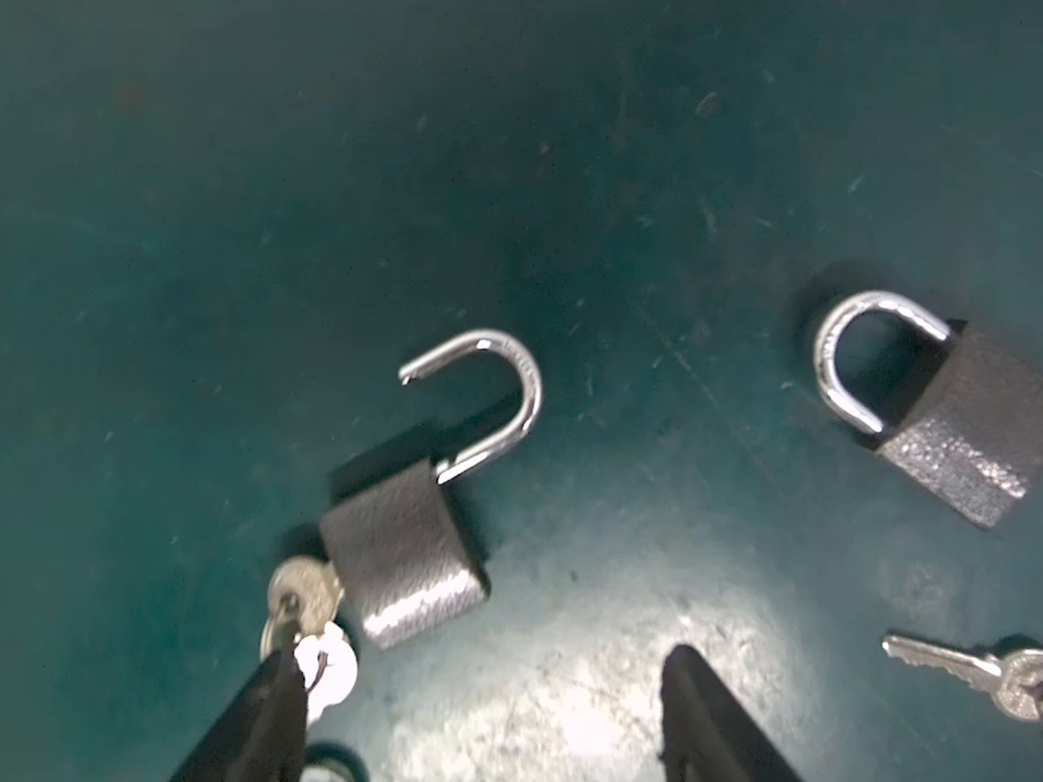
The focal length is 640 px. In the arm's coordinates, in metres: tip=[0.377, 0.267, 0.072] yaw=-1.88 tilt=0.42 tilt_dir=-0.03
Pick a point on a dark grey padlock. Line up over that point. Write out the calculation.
Dark grey padlock: pixel (980, 435)
Going straight down, the gripper lands at: (509, 530)
Offset right in the image: about 0.095 m
Offset up in the image: about 0.026 m
Image right, in the arm's axes = (cos(yaw), sin(yaw)) = (cos(-1.88), sin(-1.88)) = (-0.304, -0.953)
Image up, in the arm's axes = (-sin(yaw), cos(yaw)) = (0.953, -0.304)
Move = offset right * image right + offset up * image up = 0.095 * (-0.304, -0.953) + 0.026 * (0.953, -0.304) = (-0.004, -0.098) m
New position = tip + move = (0.377, 0.267) + (-0.004, -0.098) = (0.373, 0.169) m
Length of the move = sqrt((-0.004)^2 + (-0.098)^2) = 0.098 m
Lined up already (within 0.02 m)? 0.098 >= 0.02, so no
